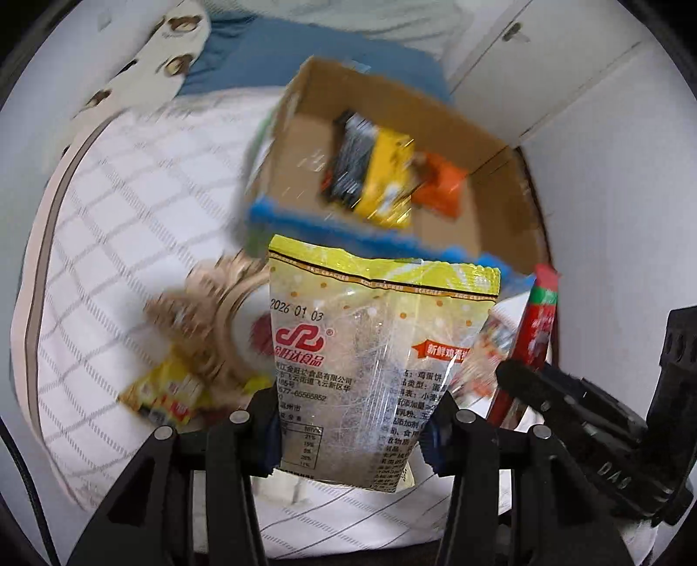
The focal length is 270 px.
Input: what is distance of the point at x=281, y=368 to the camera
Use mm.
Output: 81 mm.
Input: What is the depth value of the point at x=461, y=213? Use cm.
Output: 37.0 cm.
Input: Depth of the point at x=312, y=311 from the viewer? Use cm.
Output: 7.7 cm.
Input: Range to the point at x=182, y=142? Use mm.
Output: 238 mm.
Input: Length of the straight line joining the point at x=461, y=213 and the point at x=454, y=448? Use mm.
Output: 373 mm.
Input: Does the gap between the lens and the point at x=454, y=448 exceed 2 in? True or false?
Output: True.
